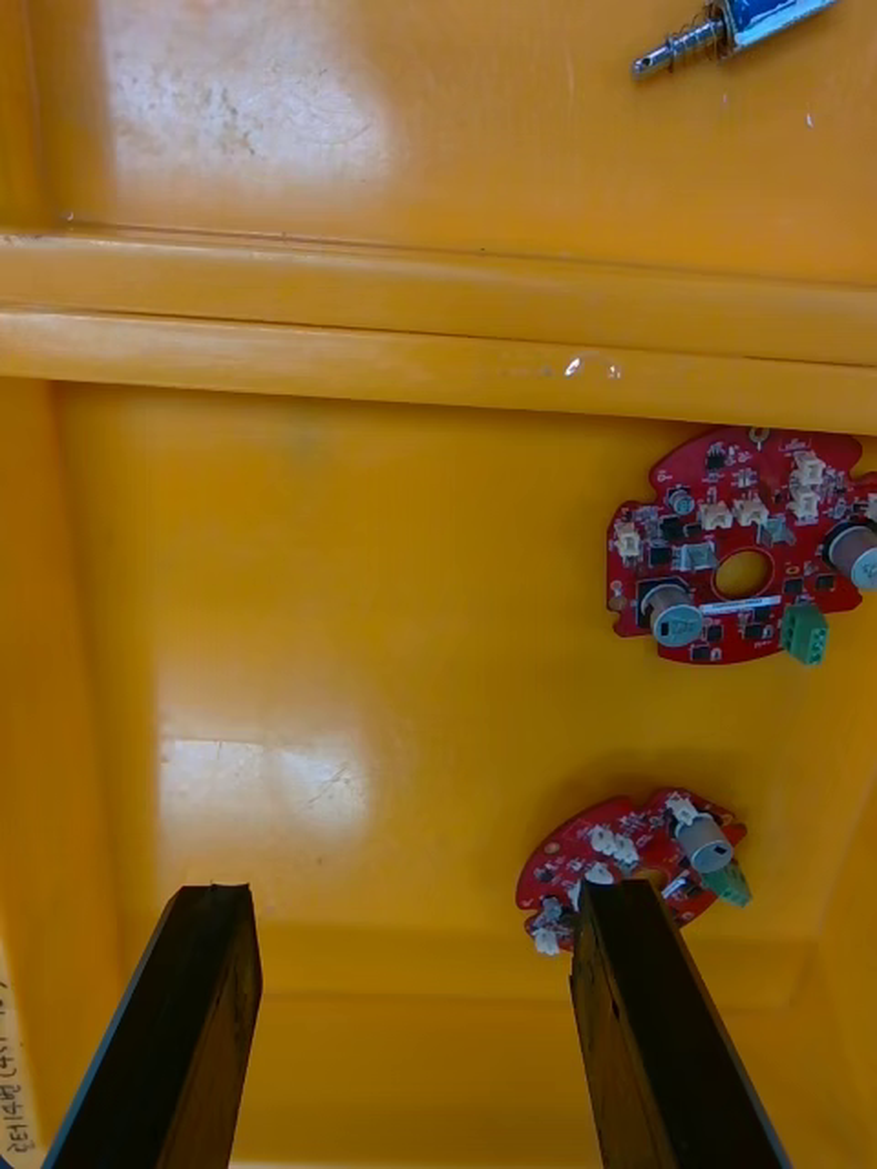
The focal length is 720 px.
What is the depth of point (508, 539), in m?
0.24
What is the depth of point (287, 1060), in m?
0.30
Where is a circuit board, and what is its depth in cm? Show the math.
Pixel: (717, 497)
Opposite edges: (609, 546), (824, 546)
Apparent size = 824 - 609 = 215 px
Real size ≈ 7.2 cm
Depth = focal length × real size / apparent size = 720 × 7.2 / 215 = 24.1 cm
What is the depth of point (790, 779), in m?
0.28
